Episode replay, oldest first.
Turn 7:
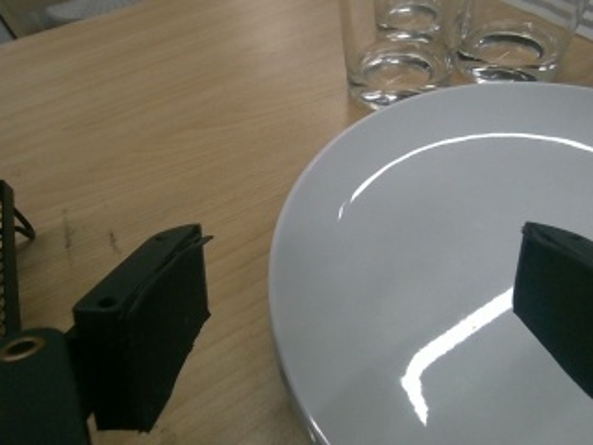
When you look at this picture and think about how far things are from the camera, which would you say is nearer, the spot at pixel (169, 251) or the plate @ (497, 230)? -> The spot at pixel (169, 251).
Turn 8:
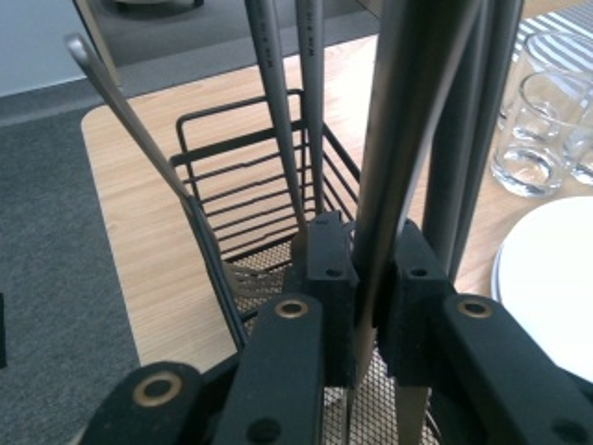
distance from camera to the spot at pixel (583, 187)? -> 0.353 m.
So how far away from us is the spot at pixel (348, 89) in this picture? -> 0.450 m.
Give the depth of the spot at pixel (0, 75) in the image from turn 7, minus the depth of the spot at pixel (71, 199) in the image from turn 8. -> -0.814 m.
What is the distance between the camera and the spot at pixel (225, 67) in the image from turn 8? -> 1.545 m.
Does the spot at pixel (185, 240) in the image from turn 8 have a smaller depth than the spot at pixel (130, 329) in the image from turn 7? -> No.
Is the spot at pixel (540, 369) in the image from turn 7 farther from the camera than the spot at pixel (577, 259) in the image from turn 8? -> No.
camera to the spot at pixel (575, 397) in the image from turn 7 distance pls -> 0.123 m.
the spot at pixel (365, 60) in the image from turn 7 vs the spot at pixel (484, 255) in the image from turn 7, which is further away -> The spot at pixel (365, 60) in the image from turn 7.
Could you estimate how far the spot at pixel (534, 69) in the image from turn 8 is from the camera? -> 0.337 m.
